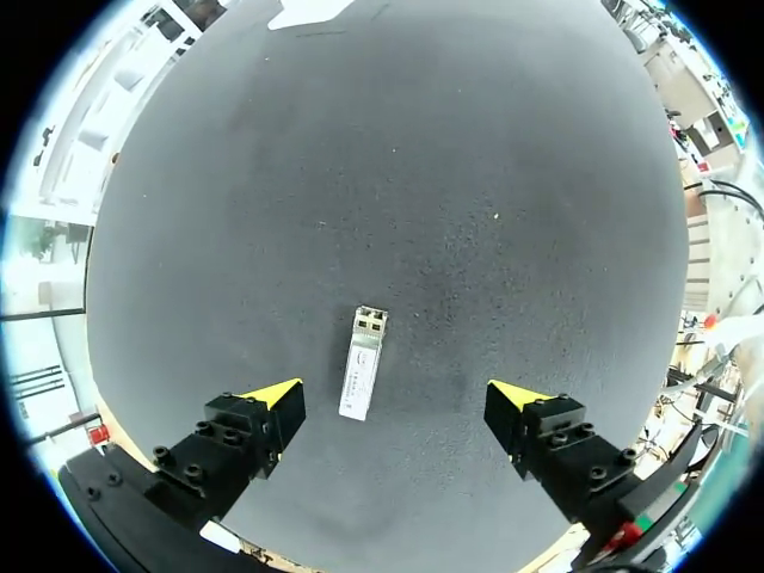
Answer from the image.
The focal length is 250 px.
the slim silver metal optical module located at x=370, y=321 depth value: 113 millimetres
